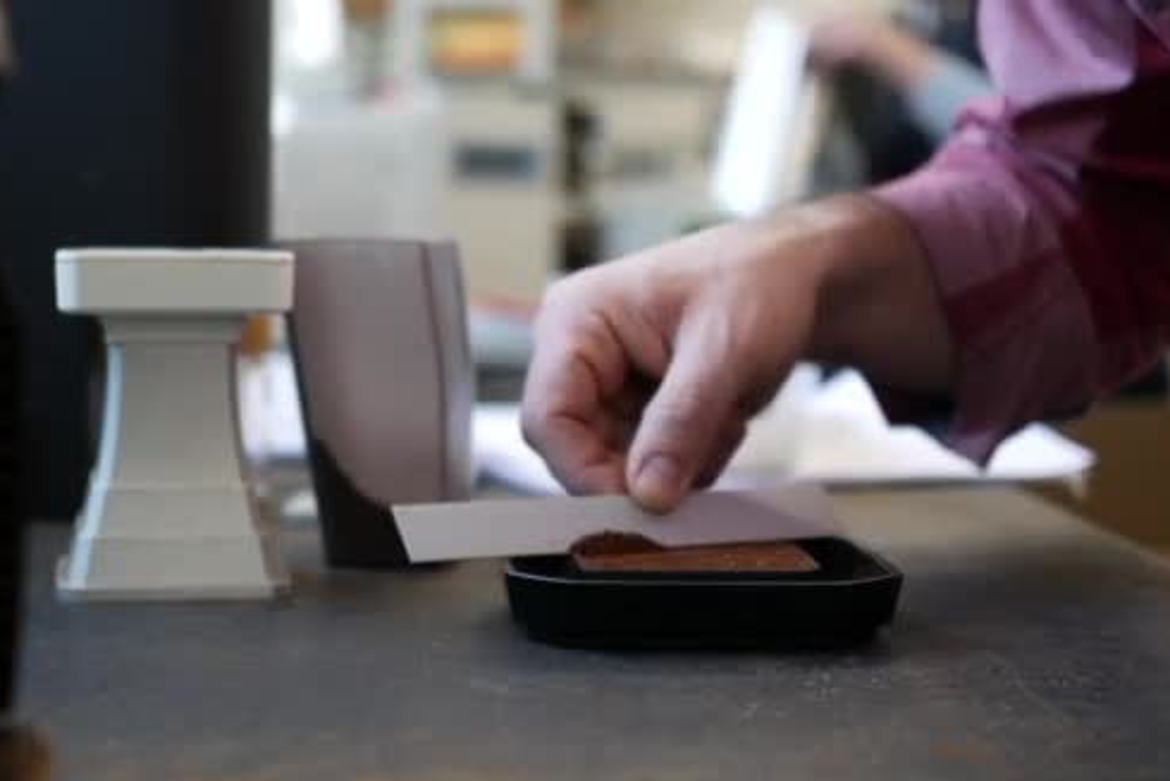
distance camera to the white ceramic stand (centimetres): 80
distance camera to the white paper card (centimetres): 78
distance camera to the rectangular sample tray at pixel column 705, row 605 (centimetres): 72
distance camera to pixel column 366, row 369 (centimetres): 85
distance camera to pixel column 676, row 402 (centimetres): 82
